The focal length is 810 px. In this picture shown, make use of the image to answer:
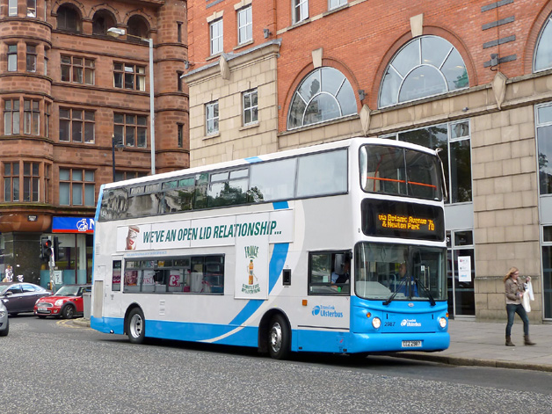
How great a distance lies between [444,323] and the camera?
14982 mm

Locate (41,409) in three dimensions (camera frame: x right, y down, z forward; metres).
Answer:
(-2.73, 2.36, 9.42)

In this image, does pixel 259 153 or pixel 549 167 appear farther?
pixel 259 153

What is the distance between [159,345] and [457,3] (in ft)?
41.7

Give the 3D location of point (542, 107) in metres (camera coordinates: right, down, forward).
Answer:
(6.91, -2.57, 21.00)

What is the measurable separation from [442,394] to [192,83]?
25.1 meters

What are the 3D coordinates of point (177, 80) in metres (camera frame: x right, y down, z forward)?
(-6.35, -8.12, 51.90)

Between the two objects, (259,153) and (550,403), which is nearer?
(550,403)

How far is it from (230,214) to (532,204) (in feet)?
28.4

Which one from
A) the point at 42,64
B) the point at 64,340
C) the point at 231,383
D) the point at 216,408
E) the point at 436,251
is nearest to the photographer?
the point at 216,408

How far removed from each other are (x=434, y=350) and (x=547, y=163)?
26.8ft

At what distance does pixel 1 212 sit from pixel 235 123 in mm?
20436

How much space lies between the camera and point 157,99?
51608 millimetres

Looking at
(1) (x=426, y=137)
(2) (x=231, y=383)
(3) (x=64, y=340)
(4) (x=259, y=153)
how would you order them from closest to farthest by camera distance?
(2) (x=231, y=383) < (3) (x=64, y=340) < (1) (x=426, y=137) < (4) (x=259, y=153)

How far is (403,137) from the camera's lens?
24651 millimetres

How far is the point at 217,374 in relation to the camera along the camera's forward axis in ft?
41.7

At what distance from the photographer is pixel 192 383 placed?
11641 millimetres

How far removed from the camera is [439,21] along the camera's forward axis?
77.6 feet

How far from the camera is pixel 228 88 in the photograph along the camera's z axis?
31629 millimetres

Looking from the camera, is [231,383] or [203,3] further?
[203,3]

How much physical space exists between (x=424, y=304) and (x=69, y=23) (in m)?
40.3

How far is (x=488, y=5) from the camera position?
22.4 metres

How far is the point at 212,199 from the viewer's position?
692 inches
